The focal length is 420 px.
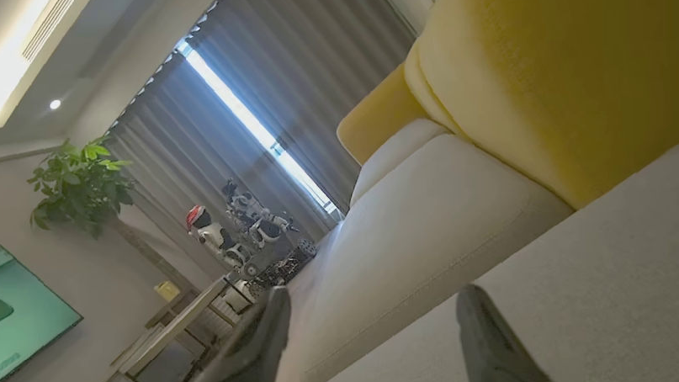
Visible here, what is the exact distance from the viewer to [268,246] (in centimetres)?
368.3

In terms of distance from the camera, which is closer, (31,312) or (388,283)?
(388,283)

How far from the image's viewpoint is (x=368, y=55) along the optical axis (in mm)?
3760

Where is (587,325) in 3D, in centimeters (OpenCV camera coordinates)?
(17.2, 9.1, 26.5)

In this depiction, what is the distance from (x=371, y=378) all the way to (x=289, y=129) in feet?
12.02

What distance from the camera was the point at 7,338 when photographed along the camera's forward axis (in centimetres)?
237.9

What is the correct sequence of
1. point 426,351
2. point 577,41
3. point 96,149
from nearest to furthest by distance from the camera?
point 426,351 → point 577,41 → point 96,149

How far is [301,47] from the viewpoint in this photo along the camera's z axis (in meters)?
3.83

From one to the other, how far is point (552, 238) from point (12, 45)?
3.89 metres

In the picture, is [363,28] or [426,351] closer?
[426,351]

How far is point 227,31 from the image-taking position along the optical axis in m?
3.89

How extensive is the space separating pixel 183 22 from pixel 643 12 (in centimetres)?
399.0

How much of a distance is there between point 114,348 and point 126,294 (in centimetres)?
54.6

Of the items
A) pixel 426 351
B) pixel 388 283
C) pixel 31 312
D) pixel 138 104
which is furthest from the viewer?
pixel 138 104

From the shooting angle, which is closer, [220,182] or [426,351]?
[426,351]

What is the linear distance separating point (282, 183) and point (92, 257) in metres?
1.70

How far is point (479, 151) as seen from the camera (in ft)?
3.46

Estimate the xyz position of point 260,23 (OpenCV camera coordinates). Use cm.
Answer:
(-65.8, -138.6, 384.1)

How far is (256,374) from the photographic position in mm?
78

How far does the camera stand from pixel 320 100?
12.752ft

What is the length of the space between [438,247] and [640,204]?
0.36 metres

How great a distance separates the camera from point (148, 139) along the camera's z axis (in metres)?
4.19

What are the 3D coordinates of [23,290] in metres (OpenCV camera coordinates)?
(-2.030, 0.637, 2.677)
